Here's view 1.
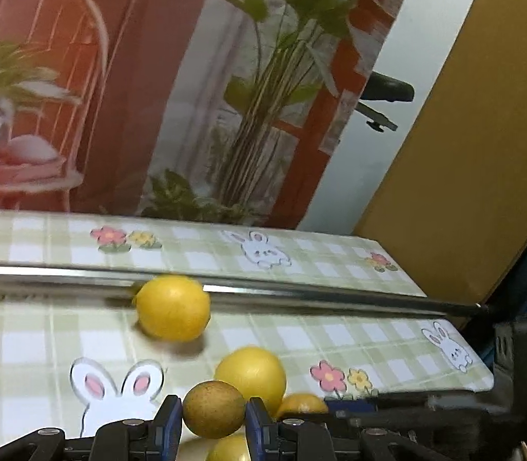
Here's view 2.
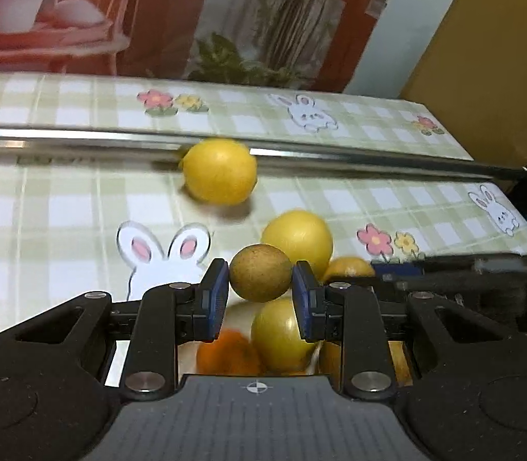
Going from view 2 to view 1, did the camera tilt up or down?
up
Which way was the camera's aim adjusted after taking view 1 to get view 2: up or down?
down
